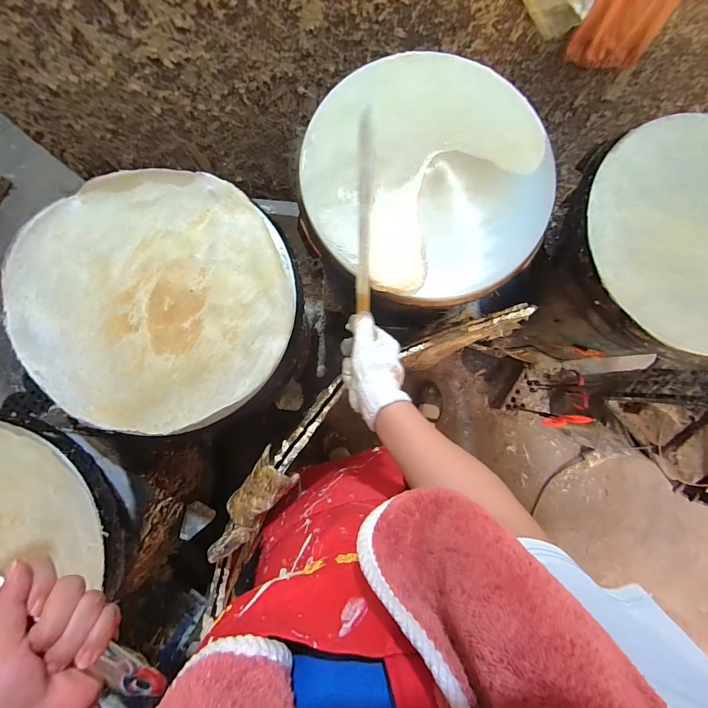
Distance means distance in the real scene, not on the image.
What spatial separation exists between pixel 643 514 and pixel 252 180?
1.983m

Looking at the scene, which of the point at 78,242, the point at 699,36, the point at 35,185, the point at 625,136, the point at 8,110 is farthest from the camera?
the point at 35,185

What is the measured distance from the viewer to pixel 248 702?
169 mm

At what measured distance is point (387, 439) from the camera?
41.6cm

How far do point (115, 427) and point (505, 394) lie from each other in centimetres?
128.0

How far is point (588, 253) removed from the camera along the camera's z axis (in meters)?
0.544

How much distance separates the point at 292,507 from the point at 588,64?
0.989 m

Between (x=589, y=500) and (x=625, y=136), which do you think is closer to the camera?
(x=625, y=136)

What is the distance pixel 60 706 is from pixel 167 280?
0.441 meters

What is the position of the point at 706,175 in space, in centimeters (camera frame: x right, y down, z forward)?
(55.5, -28.0, 55.1)

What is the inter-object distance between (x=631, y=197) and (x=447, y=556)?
627 millimetres

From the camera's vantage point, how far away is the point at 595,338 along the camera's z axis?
66.5 centimetres

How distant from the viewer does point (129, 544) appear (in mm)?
516

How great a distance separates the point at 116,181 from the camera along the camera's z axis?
512mm

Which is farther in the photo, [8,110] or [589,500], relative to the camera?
[589,500]

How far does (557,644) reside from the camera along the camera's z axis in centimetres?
14.2

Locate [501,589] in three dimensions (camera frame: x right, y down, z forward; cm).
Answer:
(7.2, 11.5, 17.2)

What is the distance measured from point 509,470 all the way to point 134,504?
1.336m

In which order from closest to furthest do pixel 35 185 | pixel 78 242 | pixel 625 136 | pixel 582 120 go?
pixel 78 242 → pixel 625 136 → pixel 582 120 → pixel 35 185

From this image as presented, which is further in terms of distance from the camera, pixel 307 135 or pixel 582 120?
pixel 582 120

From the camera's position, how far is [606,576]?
4.511 ft

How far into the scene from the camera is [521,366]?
4.456ft

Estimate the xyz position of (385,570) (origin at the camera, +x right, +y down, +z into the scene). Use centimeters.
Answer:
(2.0, 13.5, 21.9)
